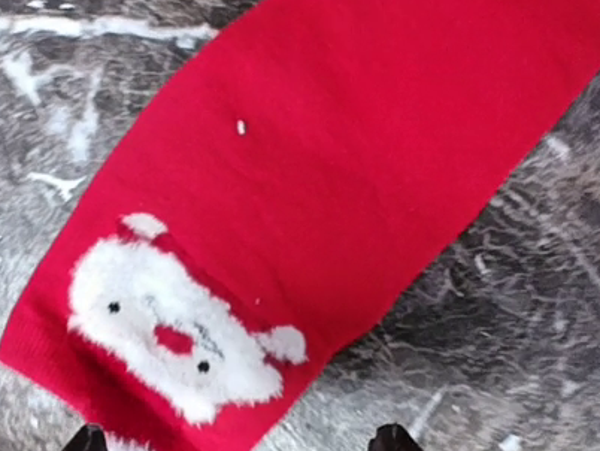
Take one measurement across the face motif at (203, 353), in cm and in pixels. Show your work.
Actual size ≈ 6.4 cm
Edge pixels: (74, 275), (274, 396)
Apparent size = sqrt((274 - 74)^2 + (396 - 275)^2) = 234 px
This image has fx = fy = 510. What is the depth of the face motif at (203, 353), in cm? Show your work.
Depth = focal length * actual size / apparent size = 510 * 6.4 / 234 = 13.9 cm
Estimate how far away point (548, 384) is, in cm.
13.0
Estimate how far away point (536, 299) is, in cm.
12.7
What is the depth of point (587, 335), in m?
0.127
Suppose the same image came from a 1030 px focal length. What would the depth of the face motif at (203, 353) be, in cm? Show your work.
Depth = focal length * actual size / apparent size = 1030 * 6.4 / 234 = 28.2 cm
